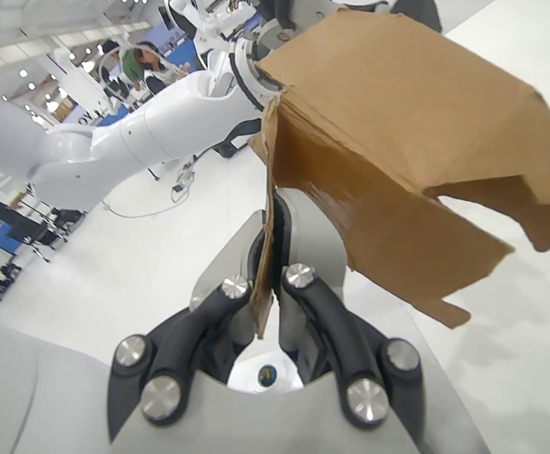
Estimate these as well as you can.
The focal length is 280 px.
Could you tell me how far apart the carton at pixel 405,106 and the spot at 24,4 really are? Roughly is fine.
Answer: about 682 centimeters
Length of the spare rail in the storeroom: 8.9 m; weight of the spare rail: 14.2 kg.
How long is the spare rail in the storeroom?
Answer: 8.9 m
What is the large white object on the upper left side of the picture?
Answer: It is a white robot arm.
What is the depth value of the spot at 545,299? Roughly is fine.
Answer: about 25 centimeters
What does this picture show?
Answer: A two-fingered gripper grips a piece of brown cardboard in a bright indoor hall, with a white robot arm, chairs and a person in the background.
Report the depth value at the carton at pixel 405,106. Roughly is fine.
Answer: about 11 centimeters
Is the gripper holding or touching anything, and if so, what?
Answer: It is holding the edge of a torn or folded piece of brown cardboard.
